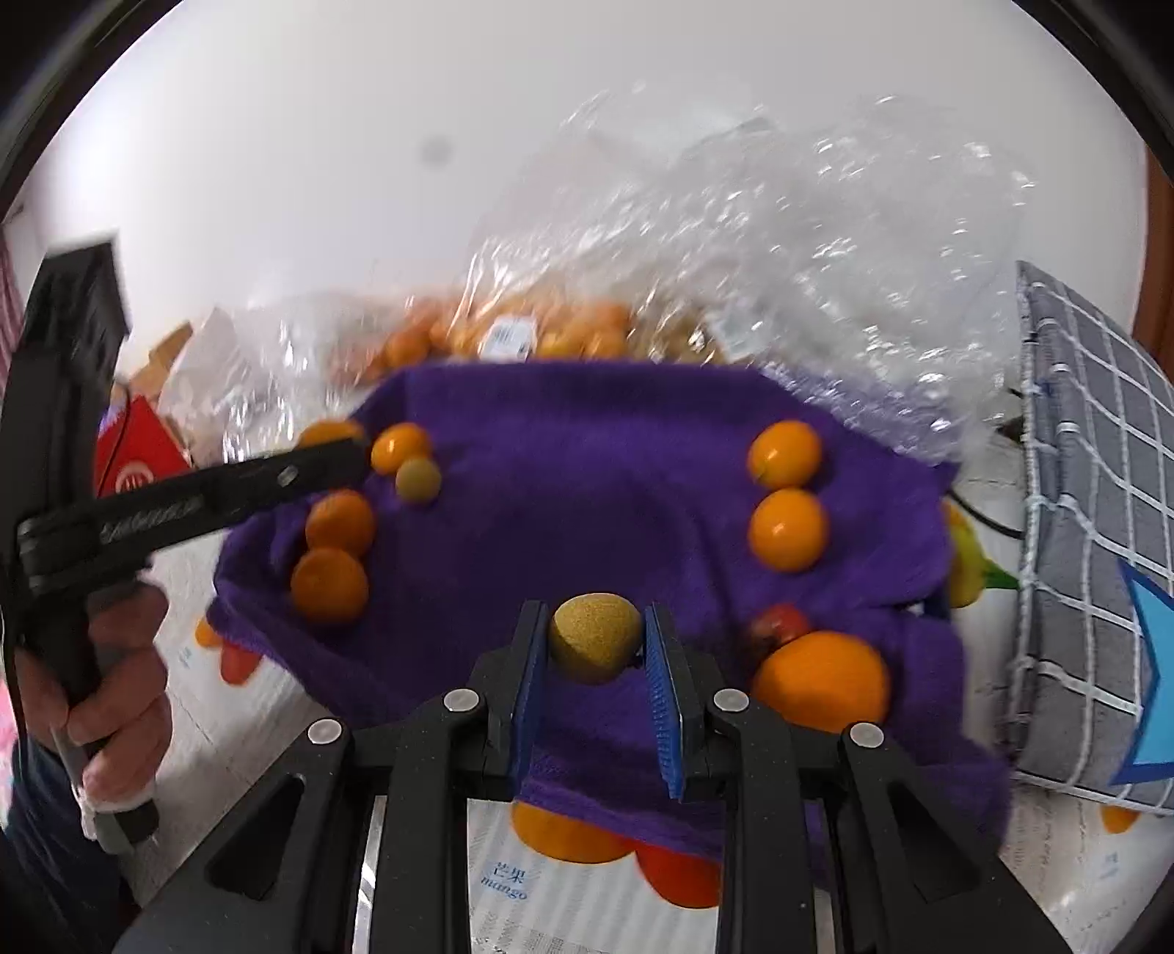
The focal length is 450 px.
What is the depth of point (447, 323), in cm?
38.6
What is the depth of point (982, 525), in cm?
16.7
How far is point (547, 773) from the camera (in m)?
0.104
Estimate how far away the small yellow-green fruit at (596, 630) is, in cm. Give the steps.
Actual span ≈ 2.4 cm
Endpoints: (596, 593), (596, 684)
Span in the image = 684 - 593 = 91 px
Distance from the camera = focal length × actual span / span in the image = 450 × 2.4 / 91 = 11.9 cm
